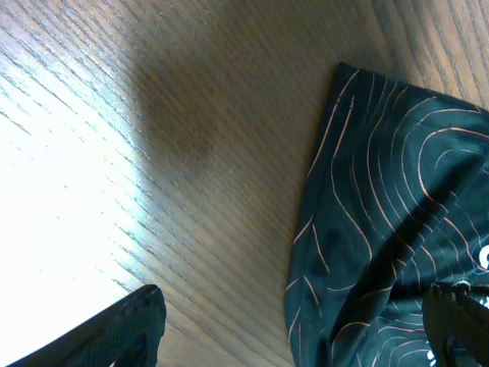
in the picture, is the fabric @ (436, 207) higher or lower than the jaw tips higher
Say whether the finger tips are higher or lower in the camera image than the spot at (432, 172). lower
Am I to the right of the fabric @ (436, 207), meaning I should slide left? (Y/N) N
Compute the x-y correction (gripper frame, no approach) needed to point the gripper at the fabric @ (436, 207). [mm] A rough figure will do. 95 millimeters to the right / 39 millimeters down
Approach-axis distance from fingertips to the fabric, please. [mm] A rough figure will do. 121 millimeters
